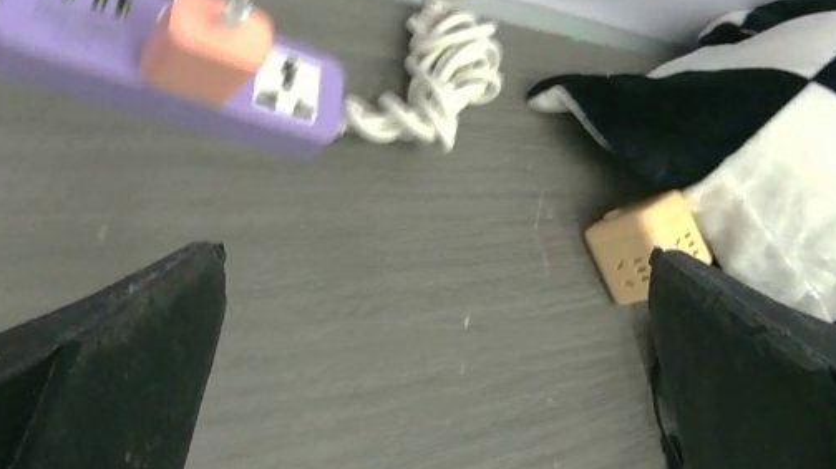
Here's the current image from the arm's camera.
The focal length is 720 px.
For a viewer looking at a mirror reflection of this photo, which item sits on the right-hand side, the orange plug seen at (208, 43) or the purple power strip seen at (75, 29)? the purple power strip
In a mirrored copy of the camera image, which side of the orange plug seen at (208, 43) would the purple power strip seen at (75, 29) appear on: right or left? right
